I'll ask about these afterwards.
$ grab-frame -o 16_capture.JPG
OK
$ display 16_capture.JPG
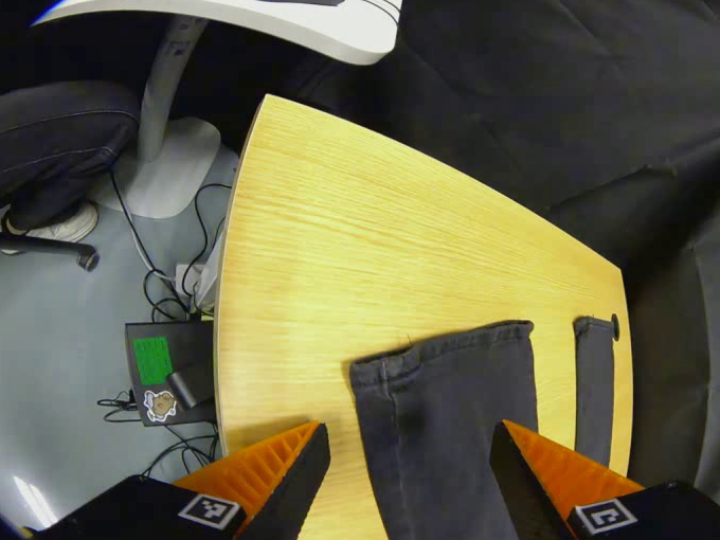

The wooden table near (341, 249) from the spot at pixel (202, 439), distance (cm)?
74.5cm

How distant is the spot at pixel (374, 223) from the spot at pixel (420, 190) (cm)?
6.6cm

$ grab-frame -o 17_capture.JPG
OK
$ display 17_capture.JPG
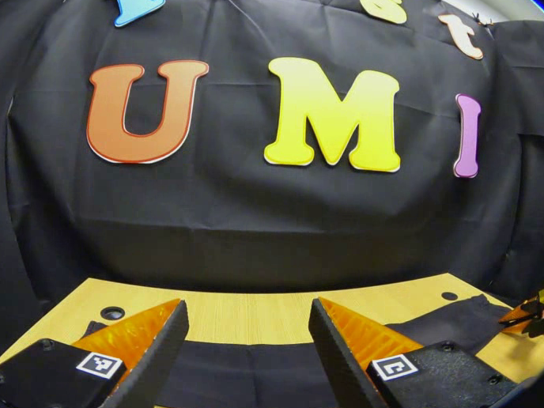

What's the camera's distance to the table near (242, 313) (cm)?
44.1cm

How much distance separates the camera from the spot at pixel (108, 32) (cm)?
38.5cm

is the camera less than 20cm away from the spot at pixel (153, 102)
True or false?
false

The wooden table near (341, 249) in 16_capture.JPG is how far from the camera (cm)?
19.5cm

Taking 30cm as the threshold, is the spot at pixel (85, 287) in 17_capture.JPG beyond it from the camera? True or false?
true

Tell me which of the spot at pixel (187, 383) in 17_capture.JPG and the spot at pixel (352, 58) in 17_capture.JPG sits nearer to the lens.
the spot at pixel (187, 383) in 17_capture.JPG

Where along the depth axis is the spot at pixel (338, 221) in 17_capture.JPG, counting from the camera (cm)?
54.4cm

